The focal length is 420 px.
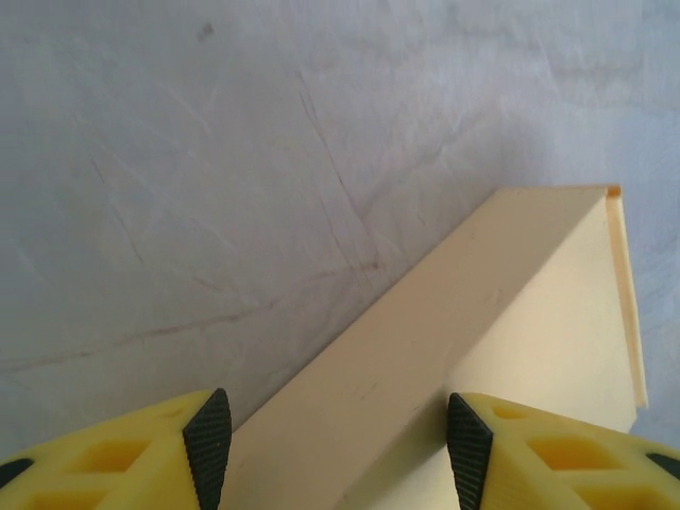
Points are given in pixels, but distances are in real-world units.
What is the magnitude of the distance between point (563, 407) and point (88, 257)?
13.8 centimetres

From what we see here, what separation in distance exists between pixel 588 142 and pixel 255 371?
0.186 meters

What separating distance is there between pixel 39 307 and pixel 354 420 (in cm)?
6.9

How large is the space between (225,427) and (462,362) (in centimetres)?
5.6

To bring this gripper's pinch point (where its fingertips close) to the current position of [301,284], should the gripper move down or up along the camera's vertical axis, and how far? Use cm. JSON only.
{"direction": "up", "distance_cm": 2.8}

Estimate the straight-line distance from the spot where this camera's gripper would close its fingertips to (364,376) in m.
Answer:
0.016

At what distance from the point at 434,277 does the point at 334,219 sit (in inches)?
1.47

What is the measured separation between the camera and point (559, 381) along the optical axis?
127 mm

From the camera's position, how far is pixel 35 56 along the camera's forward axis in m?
0.073

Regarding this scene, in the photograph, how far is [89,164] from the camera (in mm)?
80

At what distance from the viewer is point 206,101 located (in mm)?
91

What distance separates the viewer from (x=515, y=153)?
0.163 metres

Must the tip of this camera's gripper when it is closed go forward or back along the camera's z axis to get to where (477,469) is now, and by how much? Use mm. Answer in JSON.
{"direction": "back", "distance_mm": 18}

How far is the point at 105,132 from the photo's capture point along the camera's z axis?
8.1 cm

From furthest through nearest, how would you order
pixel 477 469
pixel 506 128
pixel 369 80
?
1. pixel 506 128
2. pixel 369 80
3. pixel 477 469

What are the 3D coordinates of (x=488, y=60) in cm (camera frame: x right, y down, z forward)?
(5.4, -6.8, 14.4)

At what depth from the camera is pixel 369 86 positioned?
116mm

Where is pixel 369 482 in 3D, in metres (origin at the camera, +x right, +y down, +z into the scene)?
(0.007, 0.046, 0.085)

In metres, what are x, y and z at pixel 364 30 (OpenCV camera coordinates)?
(0.008, -0.061, 0.112)

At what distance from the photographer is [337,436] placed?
0.308 feet

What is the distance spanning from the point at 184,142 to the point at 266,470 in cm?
7.5

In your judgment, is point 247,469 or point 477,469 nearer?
point 477,469

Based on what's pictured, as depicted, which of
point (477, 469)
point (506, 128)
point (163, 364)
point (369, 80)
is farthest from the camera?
point (506, 128)

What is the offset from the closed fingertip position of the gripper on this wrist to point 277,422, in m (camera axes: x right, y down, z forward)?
(-0.015, 0.007, 0.012)

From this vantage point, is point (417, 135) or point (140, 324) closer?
point (140, 324)

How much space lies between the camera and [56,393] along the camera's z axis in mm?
83

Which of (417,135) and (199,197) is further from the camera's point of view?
(417,135)
